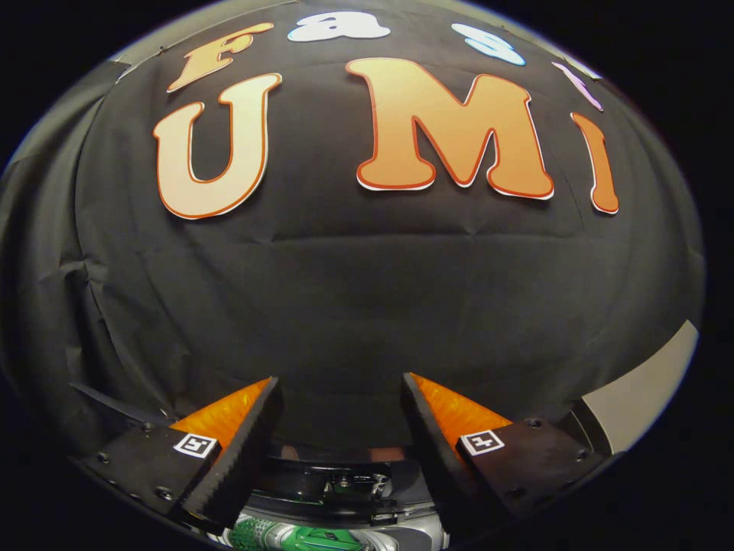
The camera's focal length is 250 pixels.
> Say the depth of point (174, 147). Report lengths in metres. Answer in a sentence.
Point (174, 147) sits 0.317 metres from the camera.
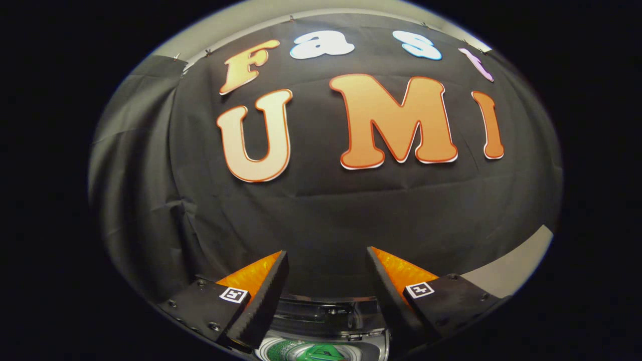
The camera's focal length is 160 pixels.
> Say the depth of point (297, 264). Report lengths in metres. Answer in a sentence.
Point (297, 264) sits 0.554 metres from the camera.
